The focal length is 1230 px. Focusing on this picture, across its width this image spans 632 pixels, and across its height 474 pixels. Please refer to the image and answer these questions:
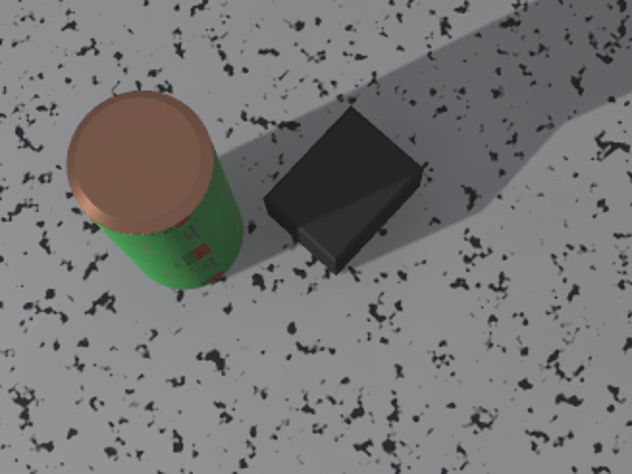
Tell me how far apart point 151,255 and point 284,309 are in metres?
0.101

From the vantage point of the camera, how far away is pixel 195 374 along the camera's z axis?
54.9 centimetres

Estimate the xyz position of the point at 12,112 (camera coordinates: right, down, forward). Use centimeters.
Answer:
(-14.4, -5.9, 57.6)

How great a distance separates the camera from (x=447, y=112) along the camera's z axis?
1.869 ft

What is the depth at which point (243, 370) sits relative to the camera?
1.800 ft

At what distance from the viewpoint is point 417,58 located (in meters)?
0.575

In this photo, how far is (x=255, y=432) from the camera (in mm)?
543

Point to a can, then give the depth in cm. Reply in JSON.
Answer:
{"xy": [157, 187], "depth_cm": 42.8}

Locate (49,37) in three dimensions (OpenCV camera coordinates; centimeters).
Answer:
(-12.8, -9.6, 58.3)

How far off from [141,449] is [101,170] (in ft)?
0.537

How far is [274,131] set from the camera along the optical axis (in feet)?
1.871

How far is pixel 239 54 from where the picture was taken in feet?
1.897

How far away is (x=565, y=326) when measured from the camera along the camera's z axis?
54.9cm

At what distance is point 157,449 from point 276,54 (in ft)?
0.627

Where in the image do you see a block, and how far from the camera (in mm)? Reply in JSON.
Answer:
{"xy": [343, 189], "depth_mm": 527}
